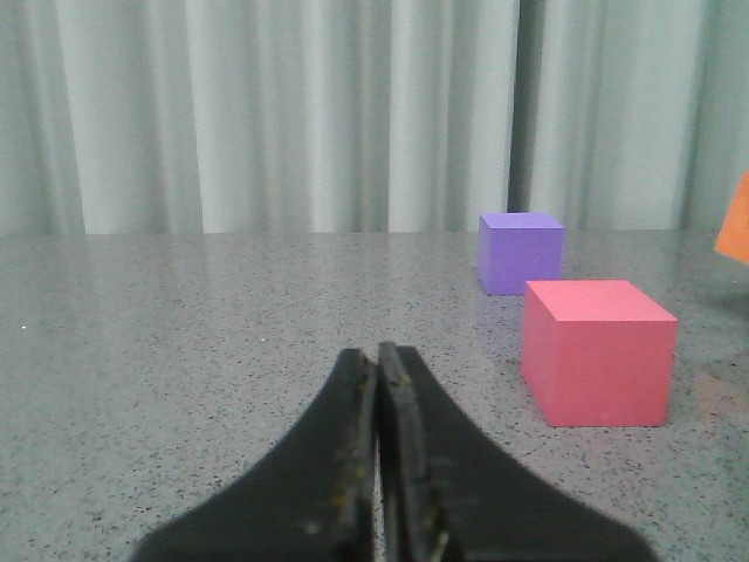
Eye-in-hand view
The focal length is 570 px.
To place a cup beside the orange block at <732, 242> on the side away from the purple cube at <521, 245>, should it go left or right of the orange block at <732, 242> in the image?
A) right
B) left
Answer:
A
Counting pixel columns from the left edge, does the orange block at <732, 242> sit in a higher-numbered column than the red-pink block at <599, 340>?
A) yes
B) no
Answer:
A
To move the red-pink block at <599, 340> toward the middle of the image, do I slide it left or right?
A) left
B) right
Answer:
A
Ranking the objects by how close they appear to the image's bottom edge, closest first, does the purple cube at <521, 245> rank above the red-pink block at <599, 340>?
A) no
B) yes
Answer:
A
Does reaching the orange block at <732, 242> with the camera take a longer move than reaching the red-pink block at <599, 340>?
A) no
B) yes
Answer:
B
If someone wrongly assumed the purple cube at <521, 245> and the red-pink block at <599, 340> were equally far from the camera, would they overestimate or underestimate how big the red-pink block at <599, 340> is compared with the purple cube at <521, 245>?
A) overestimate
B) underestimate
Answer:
A
